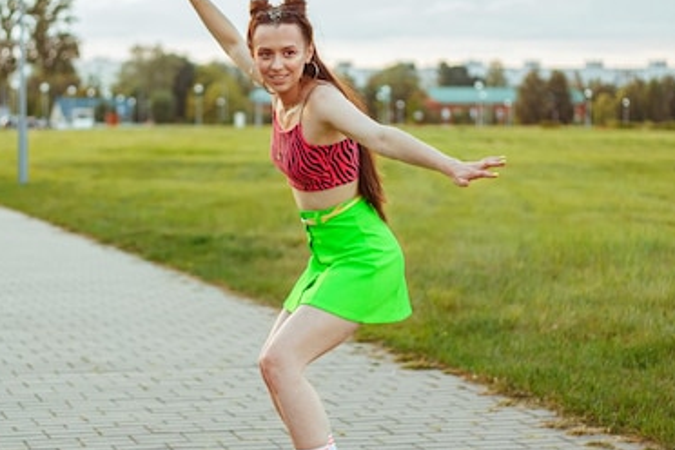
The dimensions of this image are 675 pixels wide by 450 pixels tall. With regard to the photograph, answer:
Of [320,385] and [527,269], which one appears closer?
[320,385]

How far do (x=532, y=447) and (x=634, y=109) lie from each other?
2247cm

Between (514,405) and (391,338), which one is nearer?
(514,405)

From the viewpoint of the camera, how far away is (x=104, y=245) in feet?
63.8

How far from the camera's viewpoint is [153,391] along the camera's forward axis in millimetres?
8961

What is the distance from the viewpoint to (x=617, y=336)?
34.5 feet

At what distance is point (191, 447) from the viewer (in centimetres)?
730

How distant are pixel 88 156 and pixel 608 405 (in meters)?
45.0

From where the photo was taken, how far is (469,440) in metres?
7.55

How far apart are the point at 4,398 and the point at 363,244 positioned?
13.2ft

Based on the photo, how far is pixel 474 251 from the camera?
1656cm

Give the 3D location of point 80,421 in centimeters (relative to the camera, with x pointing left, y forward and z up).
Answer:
(134, 792, -103)

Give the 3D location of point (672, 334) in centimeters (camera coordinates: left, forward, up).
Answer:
(-226, 1036, -74)

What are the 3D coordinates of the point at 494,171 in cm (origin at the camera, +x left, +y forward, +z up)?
(-50, 487, 17)

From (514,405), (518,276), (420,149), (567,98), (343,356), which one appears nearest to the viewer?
(420,149)

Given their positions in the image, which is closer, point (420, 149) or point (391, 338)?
point (420, 149)

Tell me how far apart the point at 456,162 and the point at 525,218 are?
17262 millimetres

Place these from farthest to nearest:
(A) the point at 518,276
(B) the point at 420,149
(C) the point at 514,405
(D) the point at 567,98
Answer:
1. (D) the point at 567,98
2. (A) the point at 518,276
3. (C) the point at 514,405
4. (B) the point at 420,149

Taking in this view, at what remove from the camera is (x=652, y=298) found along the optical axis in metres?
12.2

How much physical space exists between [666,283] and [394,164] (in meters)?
28.3

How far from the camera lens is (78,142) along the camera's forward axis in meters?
70.5

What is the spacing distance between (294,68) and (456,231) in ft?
47.9

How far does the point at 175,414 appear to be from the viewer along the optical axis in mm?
8186
